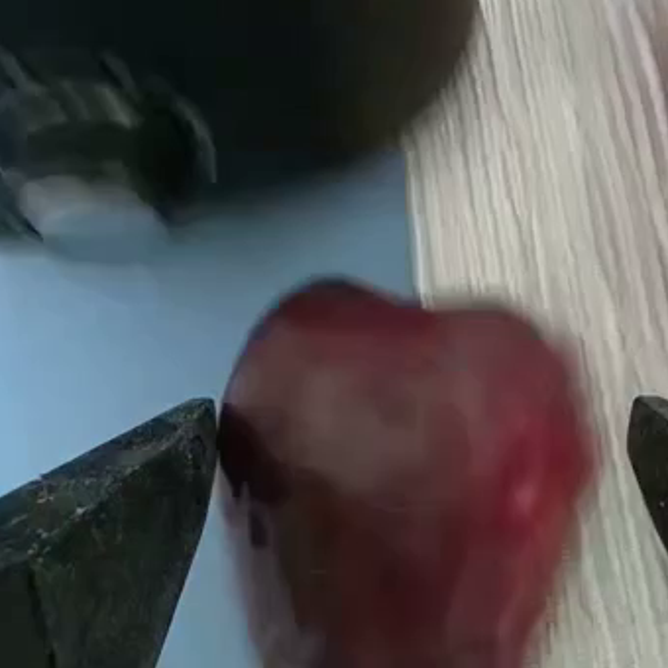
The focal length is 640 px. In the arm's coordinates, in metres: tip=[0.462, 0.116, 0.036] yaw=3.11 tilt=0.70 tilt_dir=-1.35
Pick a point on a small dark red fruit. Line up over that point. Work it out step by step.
Small dark red fruit: pixel (403, 476)
Going straight down, the gripper lands at: (436, 433)
Gap right in the image ≈ -0.003 m
Gap up in the image ≈ -0.008 m
Image right, in the arm's axes = (cos(yaw), sin(yaw)) = (cos(3.11), sin(3.11)) = (-1.000, 0.032)
Image up, in the arm's axes = (-sin(yaw), cos(yaw)) = (-0.032, -1.000)
Move = gap right × image right + gap up × image up = -0.003 × (-1.000, 0.032) + (-0.008) × (-0.032, -1.000) = (0.003, 0.008) m
New position = tip + move = (0.462, 0.116) + (0.003, 0.008) = (0.465, 0.124) m
Distance to move = √(0.003² + 0.008²) = 0.009 m
Lined up to begin with (within 0.02 m)? 0.009 < 0.02, so yes
